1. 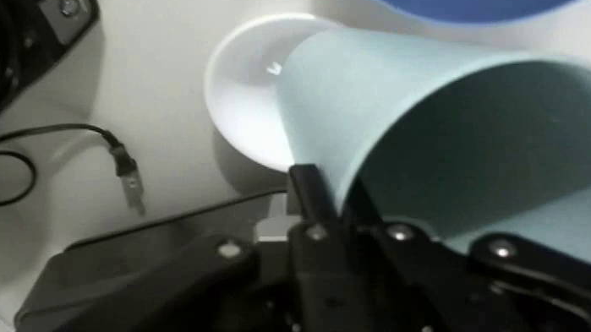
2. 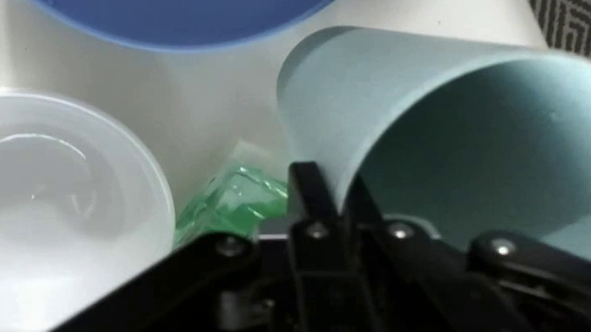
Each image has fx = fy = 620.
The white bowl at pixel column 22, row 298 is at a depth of 0.305 m.
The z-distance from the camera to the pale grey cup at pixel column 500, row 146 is 0.213 m.
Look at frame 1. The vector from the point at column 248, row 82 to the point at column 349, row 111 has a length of 0.302 m.
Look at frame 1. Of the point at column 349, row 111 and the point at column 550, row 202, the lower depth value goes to the point at column 349, row 111.
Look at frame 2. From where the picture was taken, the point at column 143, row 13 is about 0.228 m away.
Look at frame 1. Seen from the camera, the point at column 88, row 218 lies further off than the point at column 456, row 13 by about 0.258 m.
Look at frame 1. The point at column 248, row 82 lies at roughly 0.459 m from the camera.
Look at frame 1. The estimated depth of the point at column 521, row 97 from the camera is 0.197 m.
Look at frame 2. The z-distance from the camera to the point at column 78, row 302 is 0.312 m.
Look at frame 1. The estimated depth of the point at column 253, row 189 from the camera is 0.543 m.
